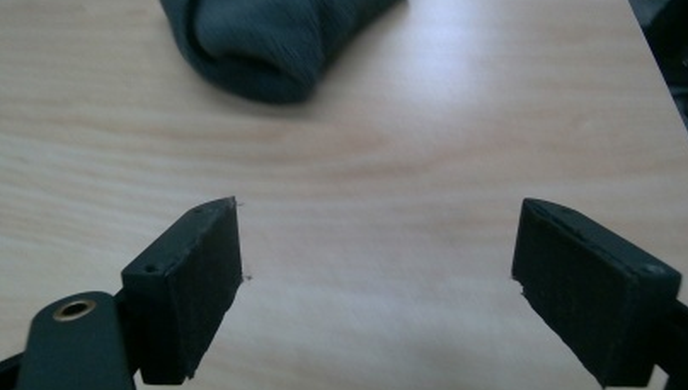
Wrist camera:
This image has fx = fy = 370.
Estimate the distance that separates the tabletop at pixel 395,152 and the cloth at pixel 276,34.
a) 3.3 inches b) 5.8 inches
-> a
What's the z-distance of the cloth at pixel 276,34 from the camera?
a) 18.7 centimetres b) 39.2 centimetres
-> a
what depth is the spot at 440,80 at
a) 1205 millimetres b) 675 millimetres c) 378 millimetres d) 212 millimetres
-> d
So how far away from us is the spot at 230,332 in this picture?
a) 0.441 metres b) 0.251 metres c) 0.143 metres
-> c
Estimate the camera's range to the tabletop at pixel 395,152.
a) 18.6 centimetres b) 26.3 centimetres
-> a
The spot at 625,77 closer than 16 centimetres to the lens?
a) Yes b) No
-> b
